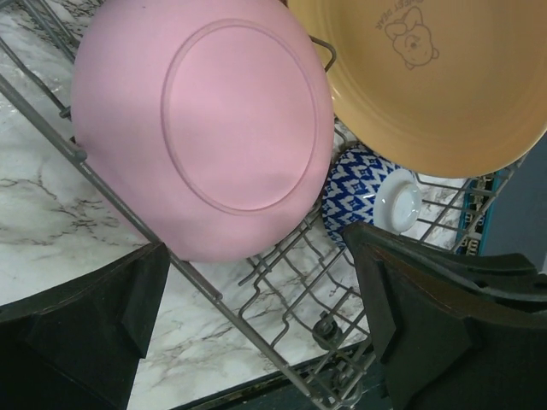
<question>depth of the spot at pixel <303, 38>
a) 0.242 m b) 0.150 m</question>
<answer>a) 0.242 m</answer>
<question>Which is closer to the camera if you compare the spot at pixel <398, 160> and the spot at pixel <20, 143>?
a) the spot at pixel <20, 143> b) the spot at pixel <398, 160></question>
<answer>a) the spot at pixel <20, 143></answer>
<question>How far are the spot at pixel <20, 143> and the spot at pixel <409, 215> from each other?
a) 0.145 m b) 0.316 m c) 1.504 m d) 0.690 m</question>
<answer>b) 0.316 m</answer>
